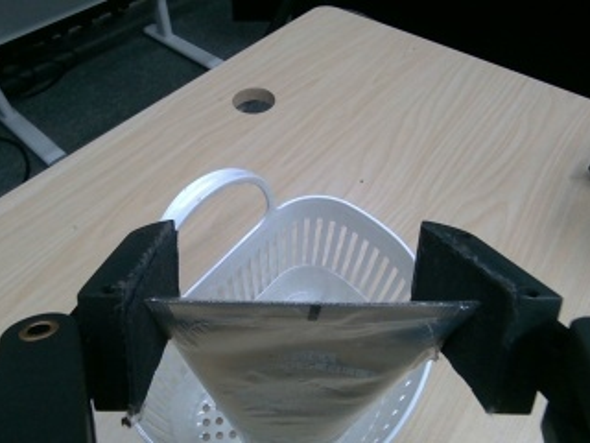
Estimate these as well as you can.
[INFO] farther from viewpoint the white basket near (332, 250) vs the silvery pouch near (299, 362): white basket
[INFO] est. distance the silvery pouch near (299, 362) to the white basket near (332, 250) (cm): 20
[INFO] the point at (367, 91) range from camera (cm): 48
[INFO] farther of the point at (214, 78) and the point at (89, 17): point at (89, 17)
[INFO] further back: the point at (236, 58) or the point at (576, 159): point at (236, 58)
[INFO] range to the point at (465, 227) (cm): 36
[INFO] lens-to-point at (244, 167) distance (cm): 40
